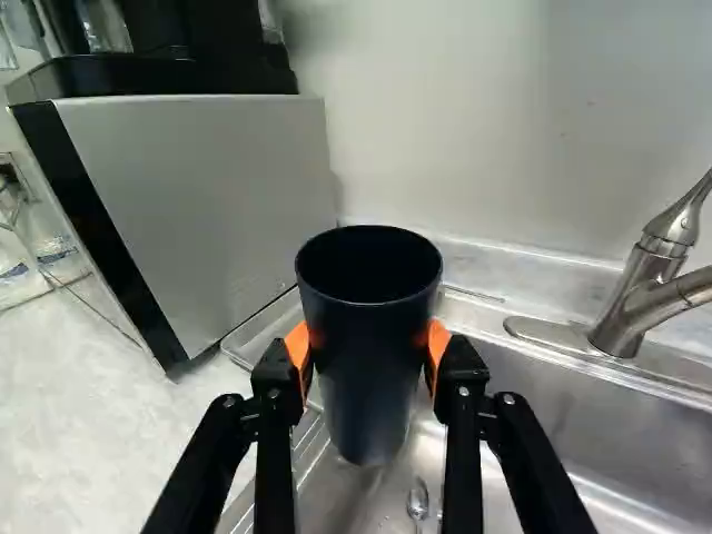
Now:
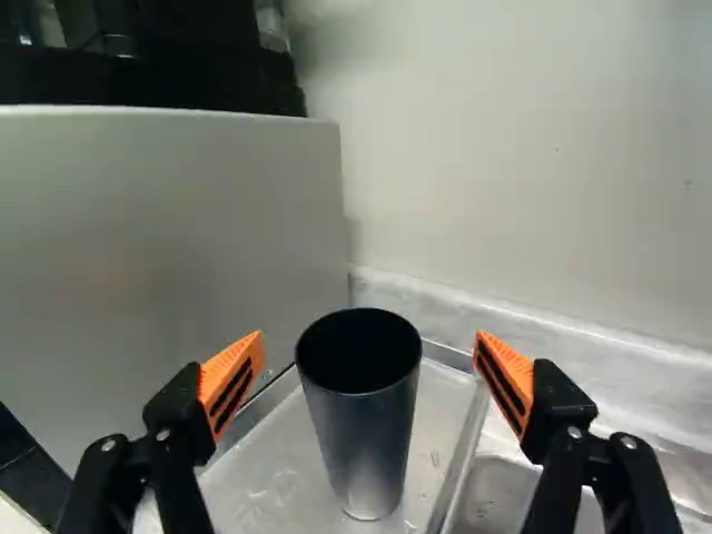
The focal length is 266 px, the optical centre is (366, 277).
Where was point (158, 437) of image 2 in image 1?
on the gripper
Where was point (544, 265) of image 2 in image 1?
[477, 202]
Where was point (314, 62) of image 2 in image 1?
[301, 45]
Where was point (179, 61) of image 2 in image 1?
[215, 60]
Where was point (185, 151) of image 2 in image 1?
[226, 122]
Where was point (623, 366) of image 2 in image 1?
[528, 270]
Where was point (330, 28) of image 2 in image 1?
[313, 17]
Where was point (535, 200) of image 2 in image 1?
[468, 153]
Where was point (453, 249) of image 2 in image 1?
[414, 195]
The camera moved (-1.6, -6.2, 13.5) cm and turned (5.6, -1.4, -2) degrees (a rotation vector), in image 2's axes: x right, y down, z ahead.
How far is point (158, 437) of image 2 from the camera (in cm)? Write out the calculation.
Same point in image 1: it moves with the camera, so can't triangulate
Depth ≈ 9.9 cm
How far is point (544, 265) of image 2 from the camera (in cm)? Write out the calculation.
Same point in image 1: (477, 202)
Lens distortion: small
Without the rotation = (477, 202) rotated by (-5.6, 1.4, 2) degrees = (484, 233)
Parallax in x = 484 - 544 = -60 px
Pixels from centre = 484 - 366 = 118 px
Depth = (focal length · move right - pixels from centre · move ahead) / parallax = (266 · (-1.6) - 118 · 13.5) / (-60) = (-425.6 - 1593) / (-60) = -2018.6 / (-60) = 33.6 cm
